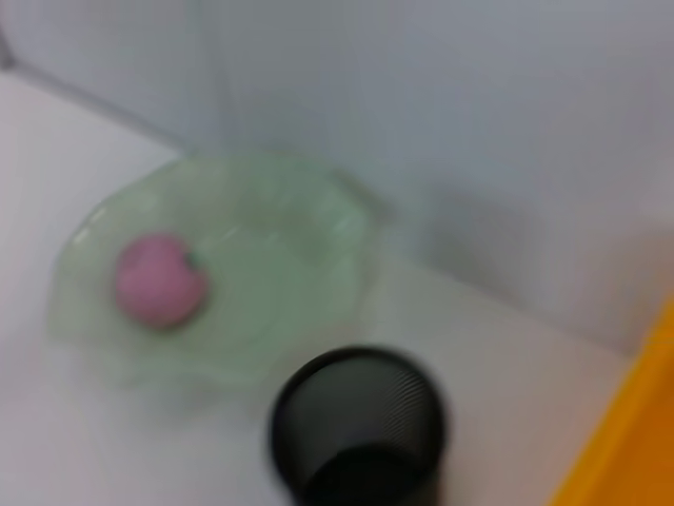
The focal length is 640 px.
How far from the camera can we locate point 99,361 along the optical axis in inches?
17.74

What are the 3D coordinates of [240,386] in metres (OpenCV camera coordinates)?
(-0.069, 0.087, 0.424)

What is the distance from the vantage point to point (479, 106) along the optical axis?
0.36 m

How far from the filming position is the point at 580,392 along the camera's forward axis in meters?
0.40

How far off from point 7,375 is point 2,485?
8.4 cm

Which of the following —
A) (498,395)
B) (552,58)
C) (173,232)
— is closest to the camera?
(552,58)

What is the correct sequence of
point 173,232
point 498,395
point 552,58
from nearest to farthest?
point 552,58 < point 498,395 < point 173,232

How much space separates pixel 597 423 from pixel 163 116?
1.510 ft

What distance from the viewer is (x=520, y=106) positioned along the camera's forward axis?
0.35 meters

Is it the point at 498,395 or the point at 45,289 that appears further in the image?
the point at 45,289

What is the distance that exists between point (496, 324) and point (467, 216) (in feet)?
0.25

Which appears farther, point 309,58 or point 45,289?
point 45,289

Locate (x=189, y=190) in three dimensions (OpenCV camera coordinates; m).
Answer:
(-0.120, -0.050, 0.496)

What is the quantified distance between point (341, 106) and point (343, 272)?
0.382ft

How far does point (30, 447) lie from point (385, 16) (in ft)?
1.13

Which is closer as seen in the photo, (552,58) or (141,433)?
(552,58)

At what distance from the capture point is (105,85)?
654mm

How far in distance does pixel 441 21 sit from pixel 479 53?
0.088 feet

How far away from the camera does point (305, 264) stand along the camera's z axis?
0.48 meters

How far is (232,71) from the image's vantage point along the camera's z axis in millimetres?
496

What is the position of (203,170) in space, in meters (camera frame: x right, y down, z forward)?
(-0.109, -0.066, 0.496)

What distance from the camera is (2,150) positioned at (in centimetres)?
63.4

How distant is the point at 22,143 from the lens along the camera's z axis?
637 millimetres
